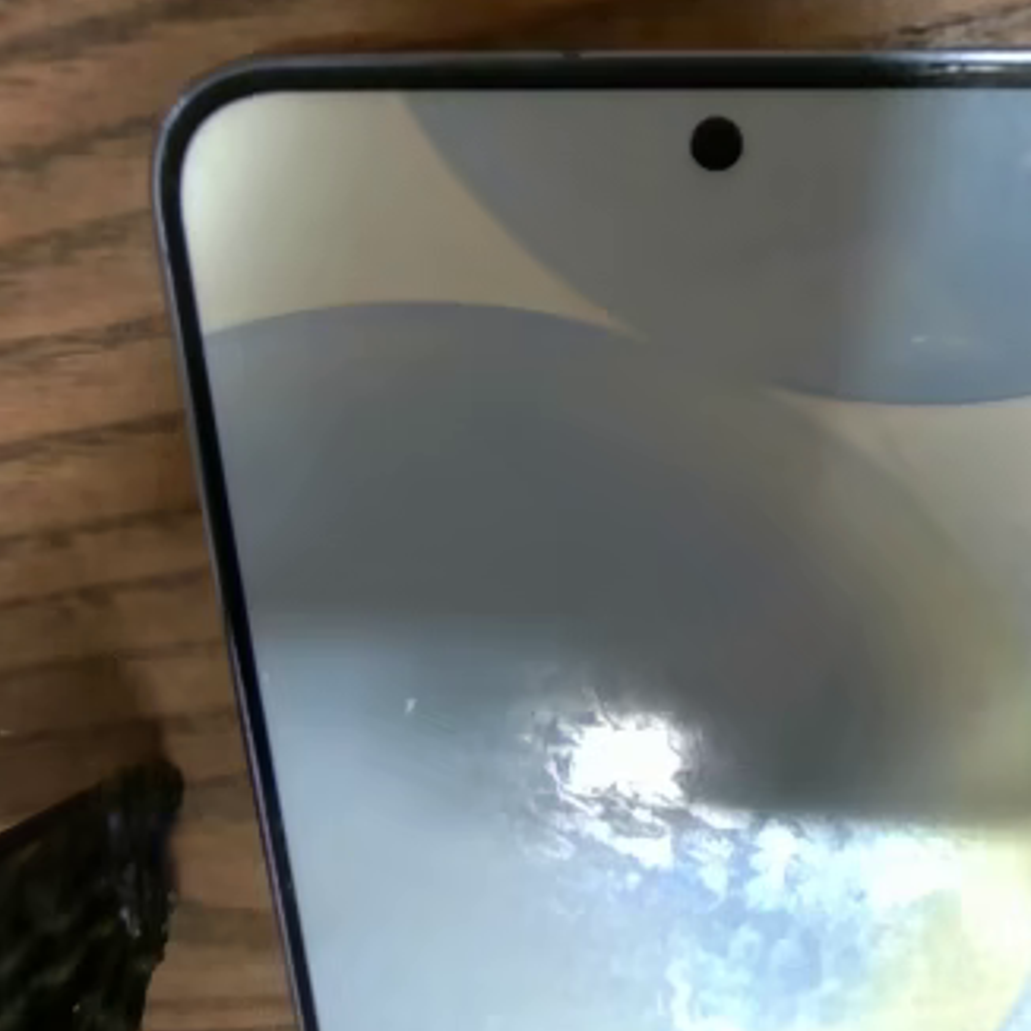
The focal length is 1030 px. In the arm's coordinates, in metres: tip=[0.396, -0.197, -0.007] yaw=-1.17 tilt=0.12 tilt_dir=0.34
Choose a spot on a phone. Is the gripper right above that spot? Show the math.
Phone: pixel (716, 358)
Spot straight below the gripper: (650, 836)
Offset right in the image ~ 0.005 m
Offset up in the image ~ 0.047 m
Image right, in the arm's axes = (cos(yaw), sin(yaw)) = (cos(-1.17), sin(-1.17)) = (0.390, -0.921)
Image up, in the arm's axes = (-sin(yaw), cos(yaw)) = (0.921, 0.390)
Move = offset right * image right + offset up * image up = 0.005 * (0.390, -0.921) + 0.047 * (0.921, 0.390) = (0.045, 0.014) m
Goal = tip + move = (0.396, -0.197) + (0.045, 0.014) = (0.441, -0.183) m
Distance to move = sqrt(0.045**2 + 0.014**2) = 0.047 m
Lined up (within 0.02 m)? 0.047 >= 0.02, so no
